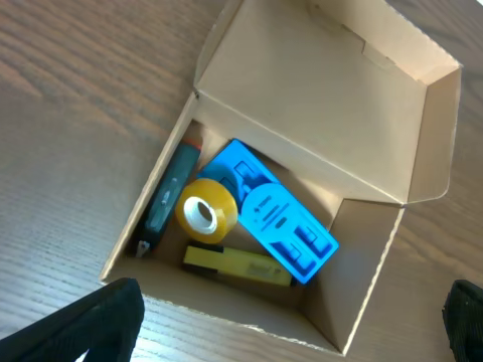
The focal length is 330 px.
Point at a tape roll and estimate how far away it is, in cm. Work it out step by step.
Position in the image: (206, 206)
Edges: (184, 188), (227, 232)
Size in the image = √((227 - 184)² + (232 - 188)²) = 62 px
Physical size ≈ 5.2 cm
Distance = focal length × physical size / size in the image = 330 × 5.2 / 62 = 27.7 cm
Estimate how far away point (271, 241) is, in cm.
29.8
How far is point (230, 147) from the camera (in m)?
0.30
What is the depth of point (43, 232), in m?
0.27
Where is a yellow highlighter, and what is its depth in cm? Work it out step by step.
Position in the image: (211, 259)
Edges: (238, 275), (242, 250)
Size in the image = √((242 - 238)² + (275 - 250)²) = 25 px
Physical size ≈ 2.4 cm
Distance = focal length × physical size / size in the image = 330 × 2.4 / 25 = 31.7 cm
